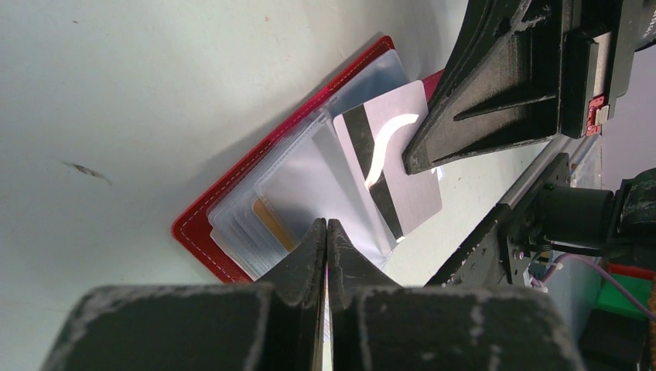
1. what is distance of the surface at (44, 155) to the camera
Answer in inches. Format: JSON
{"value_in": 4.1}
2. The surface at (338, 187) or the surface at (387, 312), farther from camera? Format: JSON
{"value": "surface at (338, 187)"}
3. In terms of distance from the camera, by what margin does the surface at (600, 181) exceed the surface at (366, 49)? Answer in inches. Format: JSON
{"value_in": 15.9}
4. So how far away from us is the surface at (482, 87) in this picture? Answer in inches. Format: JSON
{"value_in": 6.7}
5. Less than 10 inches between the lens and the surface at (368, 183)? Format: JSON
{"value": true}
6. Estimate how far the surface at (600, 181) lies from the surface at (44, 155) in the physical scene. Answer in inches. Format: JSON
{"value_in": 29.9}
